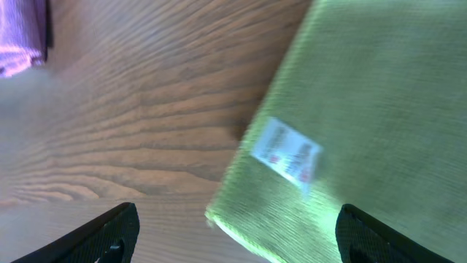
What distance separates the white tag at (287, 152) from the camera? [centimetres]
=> Its depth is about 11.7 cm.
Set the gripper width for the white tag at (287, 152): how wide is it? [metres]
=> Around 0.031 m, I'd say.
